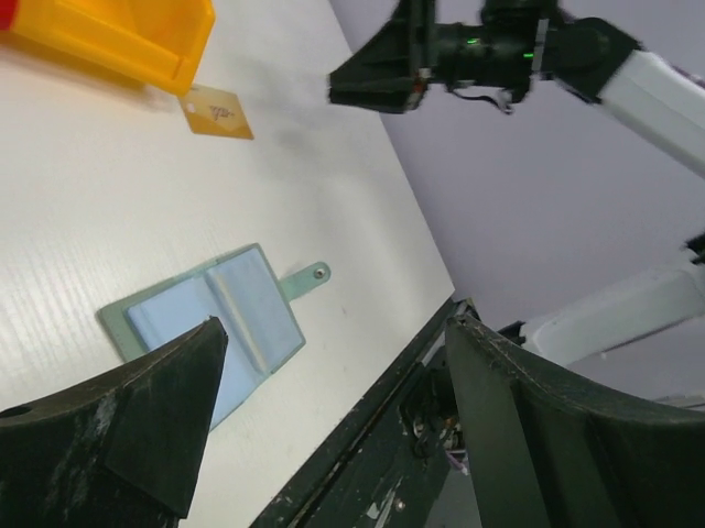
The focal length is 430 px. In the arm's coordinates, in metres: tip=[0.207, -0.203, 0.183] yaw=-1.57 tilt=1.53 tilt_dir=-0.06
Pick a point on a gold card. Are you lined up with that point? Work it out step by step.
Gold card: pixel (214, 112)
Where the gripper would land if lowered vertically: (90, 415)
Error right in the image: about 0.014 m
Error up in the image: about 0.291 m
Image right, in the arm's axes = (cos(yaw), sin(yaw)) = (cos(-1.57), sin(-1.57)) = (0.001, -1.000)
Image up, in the arm's axes = (-sin(yaw), cos(yaw)) = (1.000, 0.001)
Move = error right * image right + error up * image up = 0.014 * (0.001, -1.000) + 0.291 * (1.000, 0.001) = (0.291, -0.014) m
Goal = tip + move = (0.207, -0.203) + (0.291, -0.014) = (0.498, -0.217) m
Distance to move = sqrt(0.291^2 + (-0.014)^2) = 0.291 m
Lined up (within 0.02 m)? 0.291 >= 0.02, so no
